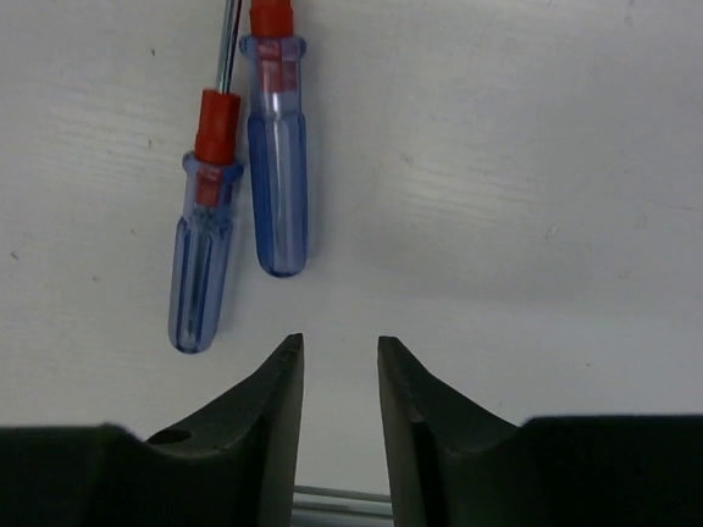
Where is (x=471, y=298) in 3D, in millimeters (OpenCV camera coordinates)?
(49, 14, 198)

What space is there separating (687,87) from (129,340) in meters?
0.234

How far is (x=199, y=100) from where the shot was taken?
16.3cm

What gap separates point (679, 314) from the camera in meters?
0.204

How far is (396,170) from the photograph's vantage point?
0.175 m

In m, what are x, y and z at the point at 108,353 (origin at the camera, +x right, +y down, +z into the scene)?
(-0.107, 0.040, 0.208)

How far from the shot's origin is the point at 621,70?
16.1cm

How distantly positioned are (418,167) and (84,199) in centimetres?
12.4

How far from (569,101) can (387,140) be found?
6.4cm

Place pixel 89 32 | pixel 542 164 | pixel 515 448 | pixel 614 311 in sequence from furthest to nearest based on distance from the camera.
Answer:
pixel 614 311
pixel 542 164
pixel 89 32
pixel 515 448

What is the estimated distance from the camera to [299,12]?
0.499 feet

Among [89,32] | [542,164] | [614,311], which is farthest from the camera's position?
[614,311]

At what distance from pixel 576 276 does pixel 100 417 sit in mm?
224

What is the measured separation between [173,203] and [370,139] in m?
0.077

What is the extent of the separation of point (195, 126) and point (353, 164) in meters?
0.056

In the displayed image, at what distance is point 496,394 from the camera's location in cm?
22.2

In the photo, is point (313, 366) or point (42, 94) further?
point (313, 366)

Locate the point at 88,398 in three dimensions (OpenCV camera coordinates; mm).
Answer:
(-123, 63, 219)

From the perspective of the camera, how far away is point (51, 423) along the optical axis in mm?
226

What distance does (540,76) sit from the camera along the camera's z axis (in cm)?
16.2

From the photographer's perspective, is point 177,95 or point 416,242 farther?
point 416,242

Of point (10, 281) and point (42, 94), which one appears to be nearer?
point (42, 94)

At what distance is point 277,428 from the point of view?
8.6cm
